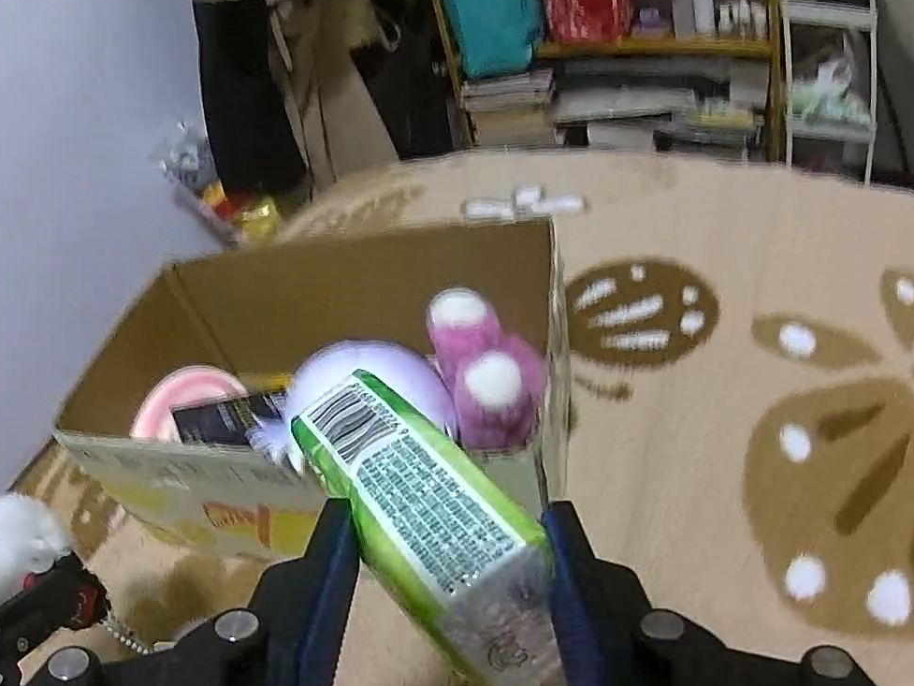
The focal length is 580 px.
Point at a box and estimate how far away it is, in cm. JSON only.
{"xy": [251, 315], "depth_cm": 36.0}
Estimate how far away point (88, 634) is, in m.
0.269
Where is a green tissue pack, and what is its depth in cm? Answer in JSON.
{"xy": [448, 543], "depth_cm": 9.8}
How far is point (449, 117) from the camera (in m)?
1.225
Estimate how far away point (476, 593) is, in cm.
9.1
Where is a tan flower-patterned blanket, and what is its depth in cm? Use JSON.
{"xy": [900, 429], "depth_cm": 25.6}
